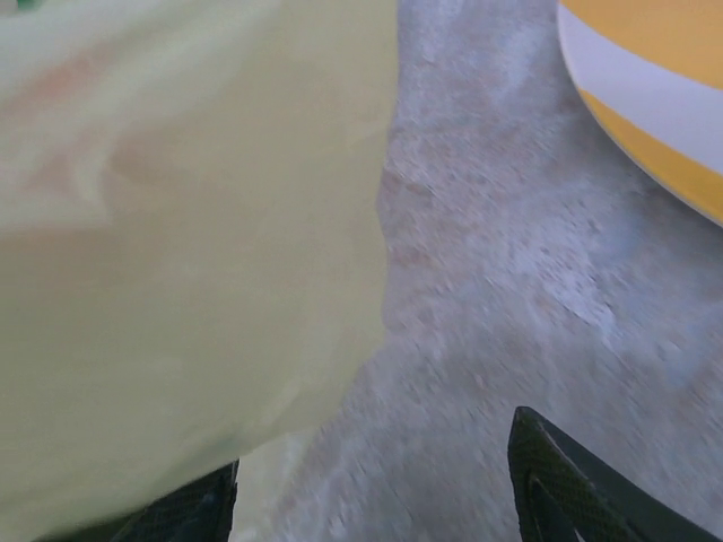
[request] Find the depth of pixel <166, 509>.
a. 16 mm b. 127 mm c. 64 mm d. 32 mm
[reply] c. 64 mm
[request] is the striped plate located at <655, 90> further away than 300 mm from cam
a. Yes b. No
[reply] b. No
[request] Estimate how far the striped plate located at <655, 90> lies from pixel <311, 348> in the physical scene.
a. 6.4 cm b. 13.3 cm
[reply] b. 13.3 cm
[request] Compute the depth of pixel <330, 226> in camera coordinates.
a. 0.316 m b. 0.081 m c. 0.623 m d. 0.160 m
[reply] d. 0.160 m
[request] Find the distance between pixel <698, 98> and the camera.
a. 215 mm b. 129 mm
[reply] b. 129 mm
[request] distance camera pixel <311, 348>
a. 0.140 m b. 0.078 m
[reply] a. 0.140 m
